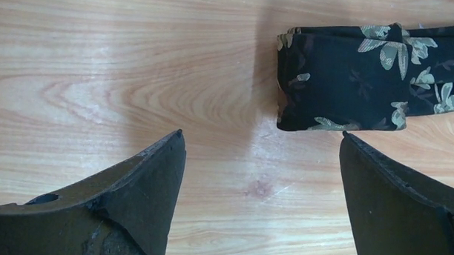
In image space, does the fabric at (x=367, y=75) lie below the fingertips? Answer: No.
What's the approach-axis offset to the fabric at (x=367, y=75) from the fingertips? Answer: Approx. 3.1 cm.
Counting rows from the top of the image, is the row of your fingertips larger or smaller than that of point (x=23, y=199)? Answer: Smaller.
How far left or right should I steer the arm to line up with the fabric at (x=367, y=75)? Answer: 5.3 cm to the right.
